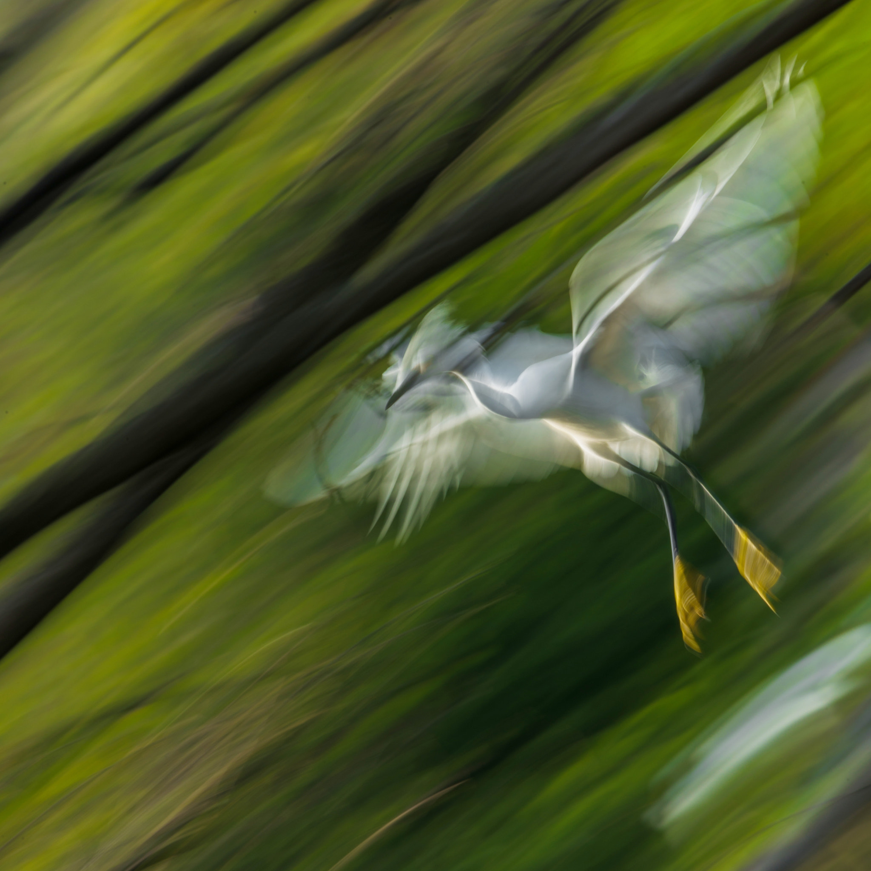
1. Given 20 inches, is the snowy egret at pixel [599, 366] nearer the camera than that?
no
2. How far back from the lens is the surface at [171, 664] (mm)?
1111
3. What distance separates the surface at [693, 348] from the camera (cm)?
101.6
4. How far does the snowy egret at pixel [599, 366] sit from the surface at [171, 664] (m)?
0.510
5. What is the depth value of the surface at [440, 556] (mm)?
1061
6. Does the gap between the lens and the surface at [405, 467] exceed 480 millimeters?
yes
